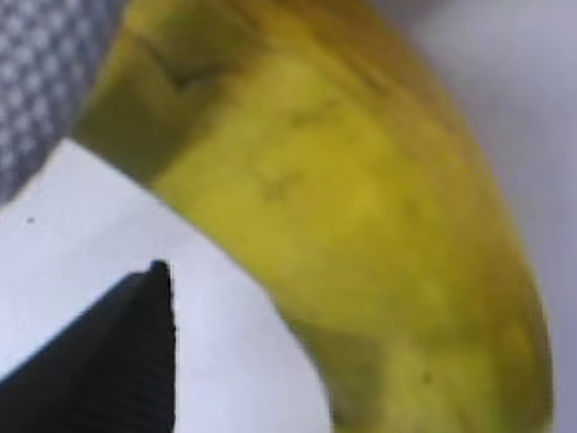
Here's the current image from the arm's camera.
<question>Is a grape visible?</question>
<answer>No</answer>
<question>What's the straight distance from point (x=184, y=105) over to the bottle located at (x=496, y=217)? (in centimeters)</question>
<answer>Bottle not visible</answer>
<question>Need depth of point (x=475, y=340) from the camera. (in centimeters)</question>
<answer>10.7 cm</answer>
